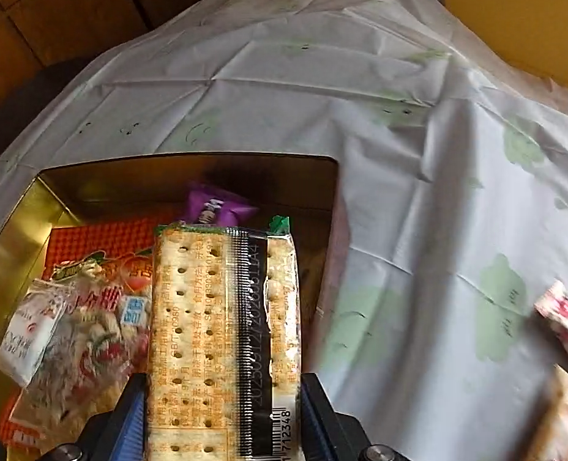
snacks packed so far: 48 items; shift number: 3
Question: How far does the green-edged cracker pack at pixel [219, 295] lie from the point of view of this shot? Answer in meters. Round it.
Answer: 0.11

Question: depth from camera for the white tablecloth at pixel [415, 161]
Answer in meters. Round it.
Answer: 0.28

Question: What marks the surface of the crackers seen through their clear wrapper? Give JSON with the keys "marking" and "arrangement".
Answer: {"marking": "small holes", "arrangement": "rows"}

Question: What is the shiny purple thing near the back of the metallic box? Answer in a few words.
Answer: A small purple wrapped snack

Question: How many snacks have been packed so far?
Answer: 48 items have been packed so far.

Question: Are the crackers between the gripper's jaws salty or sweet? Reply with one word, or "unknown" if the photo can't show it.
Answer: Unknown

